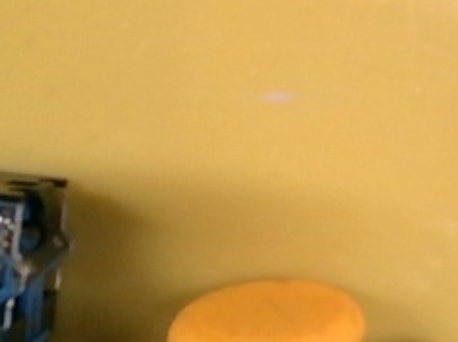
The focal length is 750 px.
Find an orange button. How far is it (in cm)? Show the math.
Position in the image: (265, 341)
Edges: (167, 340), (362, 340)
Apparent span = 362 - 167 = 195 px
True span ~ 3.7 cm
Depth = focal length * true span / apparent span = 750 * 3.7 / 195 = 14.2 cm
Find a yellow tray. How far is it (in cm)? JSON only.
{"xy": [269, 31], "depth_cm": 16.3}
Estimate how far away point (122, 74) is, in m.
0.16
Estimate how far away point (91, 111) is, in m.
0.16
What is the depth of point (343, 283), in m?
0.17
